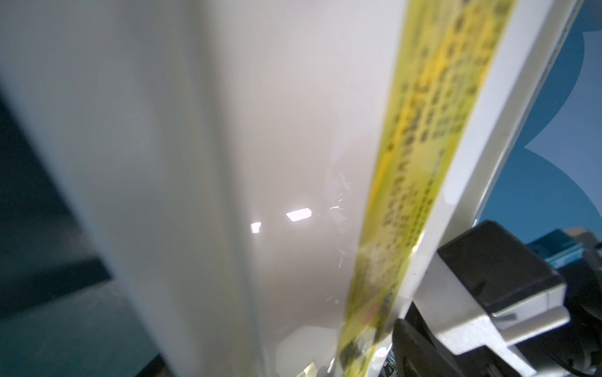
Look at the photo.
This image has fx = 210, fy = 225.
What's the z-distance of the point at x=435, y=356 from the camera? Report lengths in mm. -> Relative to the camera, the point at x=435, y=356 sits at a depth of 81mm.
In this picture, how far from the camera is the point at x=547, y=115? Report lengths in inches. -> Relative to the camera, the point at x=547, y=115 sits at a depth of 17.6in.
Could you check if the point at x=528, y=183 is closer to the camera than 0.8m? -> Yes
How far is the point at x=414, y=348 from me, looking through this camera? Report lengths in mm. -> Measured from the camera, the point at x=414, y=348 is 88mm away.
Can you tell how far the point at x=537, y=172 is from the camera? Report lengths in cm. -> The camera is separated from the point at x=537, y=172 by 48.3cm.
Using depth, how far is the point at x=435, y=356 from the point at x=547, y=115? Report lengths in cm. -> The actual distance between the point at x=435, y=356 and the point at x=547, y=115 is close to 64.3cm.
